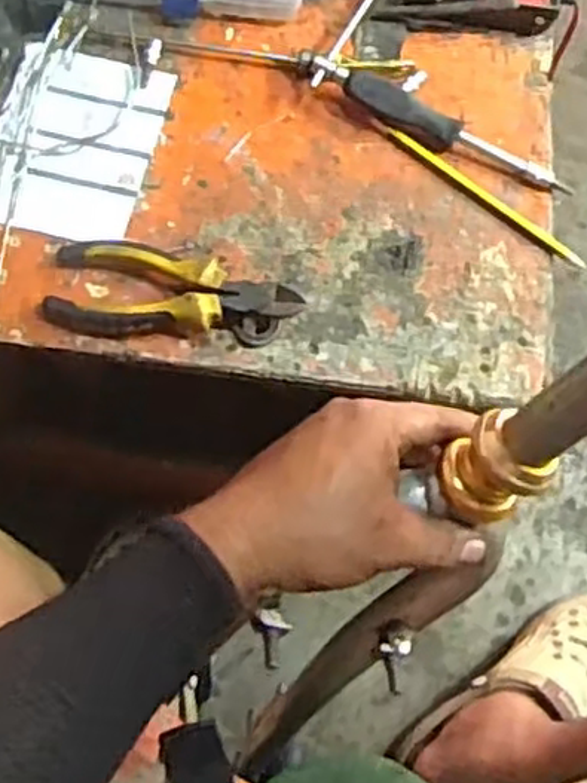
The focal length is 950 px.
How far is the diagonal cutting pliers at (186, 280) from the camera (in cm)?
59.4
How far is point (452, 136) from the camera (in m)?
0.63
